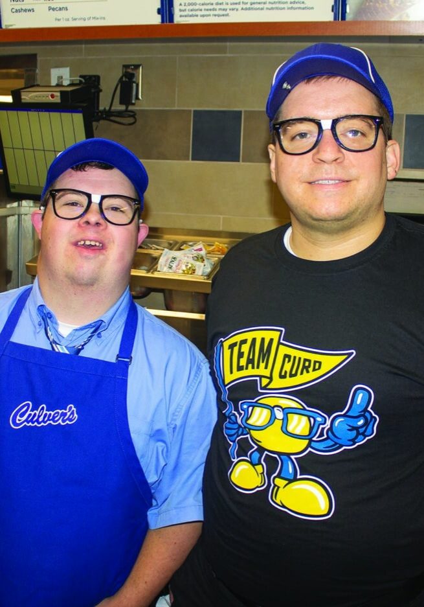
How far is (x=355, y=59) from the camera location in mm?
1164

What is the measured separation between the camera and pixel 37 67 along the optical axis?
2891 millimetres

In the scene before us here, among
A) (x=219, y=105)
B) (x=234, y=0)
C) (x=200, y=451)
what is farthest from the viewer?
(x=219, y=105)

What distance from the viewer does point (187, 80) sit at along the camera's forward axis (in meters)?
2.70

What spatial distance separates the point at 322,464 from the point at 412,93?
2.00 metres

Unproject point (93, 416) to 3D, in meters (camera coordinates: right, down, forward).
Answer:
(-0.24, 0.23, 1.14)

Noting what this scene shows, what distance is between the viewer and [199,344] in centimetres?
247

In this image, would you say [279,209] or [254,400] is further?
[279,209]

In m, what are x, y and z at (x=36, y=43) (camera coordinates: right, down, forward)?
(-0.90, -1.33, 2.86)

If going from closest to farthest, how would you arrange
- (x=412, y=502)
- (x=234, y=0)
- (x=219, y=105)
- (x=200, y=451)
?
(x=412, y=502)
(x=200, y=451)
(x=234, y=0)
(x=219, y=105)

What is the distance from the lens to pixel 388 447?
1.04 meters

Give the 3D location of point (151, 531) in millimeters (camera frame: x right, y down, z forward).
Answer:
(-132, 496, 1216)

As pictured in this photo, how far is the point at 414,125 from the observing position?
8.28 ft

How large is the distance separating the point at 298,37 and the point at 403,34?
490 mm

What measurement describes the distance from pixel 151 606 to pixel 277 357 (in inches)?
25.5

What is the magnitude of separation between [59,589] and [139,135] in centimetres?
221

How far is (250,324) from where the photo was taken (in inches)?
46.7

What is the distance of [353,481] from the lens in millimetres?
1041

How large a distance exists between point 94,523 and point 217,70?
2.19m

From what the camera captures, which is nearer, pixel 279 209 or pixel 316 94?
pixel 316 94

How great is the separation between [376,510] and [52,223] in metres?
0.86

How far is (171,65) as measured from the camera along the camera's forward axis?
270 centimetres
